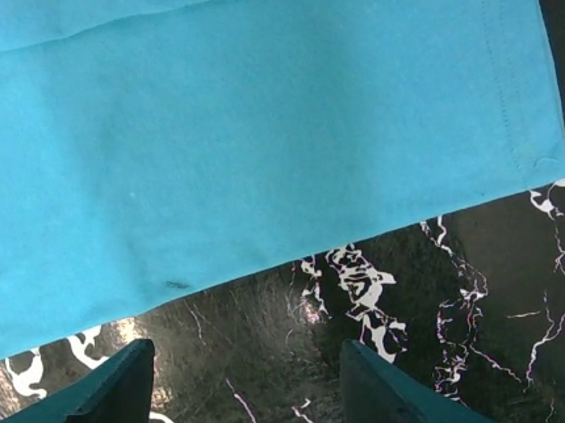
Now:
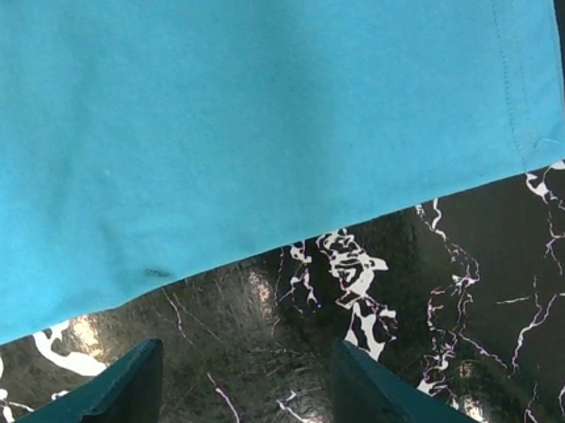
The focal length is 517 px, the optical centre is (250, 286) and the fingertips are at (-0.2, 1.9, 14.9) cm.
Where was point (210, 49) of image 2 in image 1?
[223, 84]
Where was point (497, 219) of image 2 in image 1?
[503, 235]
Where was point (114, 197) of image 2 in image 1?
[139, 216]
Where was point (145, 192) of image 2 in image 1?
[166, 211]
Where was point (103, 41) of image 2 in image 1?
[128, 80]
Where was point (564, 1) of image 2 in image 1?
[558, 28]
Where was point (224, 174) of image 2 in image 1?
[236, 194]
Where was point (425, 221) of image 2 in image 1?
[430, 237]
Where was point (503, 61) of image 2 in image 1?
[499, 86]
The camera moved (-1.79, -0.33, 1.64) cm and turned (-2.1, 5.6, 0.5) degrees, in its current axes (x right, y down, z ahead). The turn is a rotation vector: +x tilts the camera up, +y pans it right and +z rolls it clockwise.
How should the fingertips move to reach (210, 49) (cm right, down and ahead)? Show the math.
Same point in image 1: (223, 84)
Lens distortion: small
With the camera's turn undone = (223, 84) rotated by (2.1, -5.6, -0.5) degrees = (169, 60)
Disparity in x = 169 - 210 = -41 px
Pixels from centre = 169 - 250 = -81 px
Depth = (focal length * move right - pixels from centre * move ahead) / disparity = (517 * (-1.79) - (-81) * 1.64) / (-41) = (-925.43 - (-132.84)) / (-41) = -792.59 / (-41) = 19.3 cm
Right of the camera = (x - centre x) * depth / focal length = (210 - 250) * 19.3 / 517 = -1.5 cm
Down from the camera = (y - centre y) * depth / focal length = (49 - 286) * 19.3 / 517 = -8.8 cm
Offset = (right, down, depth) - fingertips = (-1.5, -8.8, 19.3) - (-0.2, 1.9, 14.9) = (-1.3, -10.7, 4.4) cm
Between the fingers? no
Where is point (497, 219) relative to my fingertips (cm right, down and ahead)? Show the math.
Same point in image 1: (503, 235)
Lens distortion: small
With the camera's turn undone = (503, 235) rotated by (2.1, -5.6, -0.5) degrees = (443, 216)
Disparity in x = 443 - 497 = -54 px
Pixels from centre = 443 - 250 = 193 px
Depth = (focal length * move right - pixels from centre * move ahead) / disparity = (517 * (-1.79) - 193 * 1.64) / (-54) = (-925.43 - 316.52) / (-54) = -1241.95 / (-54) = 23.0 cm
Right of the camera = (x - centre x) * depth / focal length = (497 - 250) * 23.0 / 517 = 11.0 cm
Down from the camera = (y - centre y) * depth / focal length = (219 - 286) * 23.0 / 517 = -3.0 cm
Offset = (right, down, depth) - fingertips = (11.0, -3.0, 23.0) - (-0.2, 1.9, 14.9) = (11.2, -4.9, 8.1) cm
Between the fingers? no
